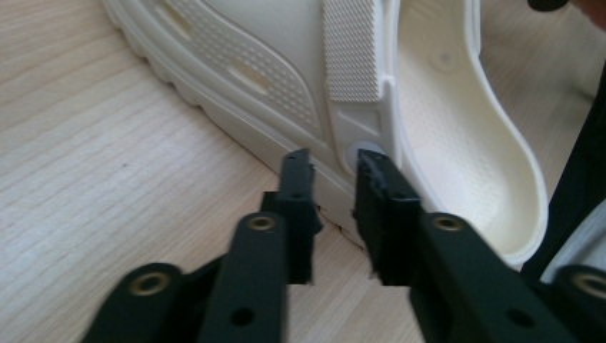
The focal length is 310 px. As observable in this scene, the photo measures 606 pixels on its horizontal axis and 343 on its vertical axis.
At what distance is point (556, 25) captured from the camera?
1.083 feet

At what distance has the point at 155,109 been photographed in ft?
0.454

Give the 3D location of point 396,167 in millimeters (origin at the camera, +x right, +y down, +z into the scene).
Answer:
(26, -1, 85)

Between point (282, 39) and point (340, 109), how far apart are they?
31 mm

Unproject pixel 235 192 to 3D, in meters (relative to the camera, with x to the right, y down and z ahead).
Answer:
(-0.030, 0.010, 0.142)

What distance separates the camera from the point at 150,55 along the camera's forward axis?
0.133 metres

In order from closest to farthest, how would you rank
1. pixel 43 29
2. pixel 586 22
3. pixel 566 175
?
1. pixel 43 29
2. pixel 566 175
3. pixel 586 22

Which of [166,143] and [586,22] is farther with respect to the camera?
[586,22]

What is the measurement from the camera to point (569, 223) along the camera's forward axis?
23.6cm

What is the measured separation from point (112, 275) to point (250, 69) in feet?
0.305

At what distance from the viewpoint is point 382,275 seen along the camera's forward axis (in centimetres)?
8.0

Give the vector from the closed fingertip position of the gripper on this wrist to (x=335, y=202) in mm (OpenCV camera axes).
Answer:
(3, 6, 17)

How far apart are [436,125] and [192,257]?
13.2 centimetres

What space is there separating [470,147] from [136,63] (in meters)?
0.166

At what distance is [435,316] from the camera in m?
0.065

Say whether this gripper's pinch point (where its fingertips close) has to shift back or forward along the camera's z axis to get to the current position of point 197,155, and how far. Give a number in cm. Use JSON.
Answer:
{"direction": "forward", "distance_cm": 2.8}

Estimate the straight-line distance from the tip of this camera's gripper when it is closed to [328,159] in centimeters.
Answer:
1.1

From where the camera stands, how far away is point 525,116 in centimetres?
25.6

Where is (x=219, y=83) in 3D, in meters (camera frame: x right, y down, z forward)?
(-0.033, -0.035, 0.126)

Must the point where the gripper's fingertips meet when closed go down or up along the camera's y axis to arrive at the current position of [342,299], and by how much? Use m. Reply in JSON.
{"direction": "down", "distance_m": 0.055}

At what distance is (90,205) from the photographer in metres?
0.119

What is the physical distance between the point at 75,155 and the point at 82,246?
36mm

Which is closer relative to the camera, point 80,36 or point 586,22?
point 80,36

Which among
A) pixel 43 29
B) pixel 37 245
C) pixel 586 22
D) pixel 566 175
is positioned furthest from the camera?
pixel 586 22

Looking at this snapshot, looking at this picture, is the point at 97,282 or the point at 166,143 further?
the point at 166,143

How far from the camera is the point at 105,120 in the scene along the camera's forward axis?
129 mm

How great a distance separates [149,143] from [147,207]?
0.092 ft
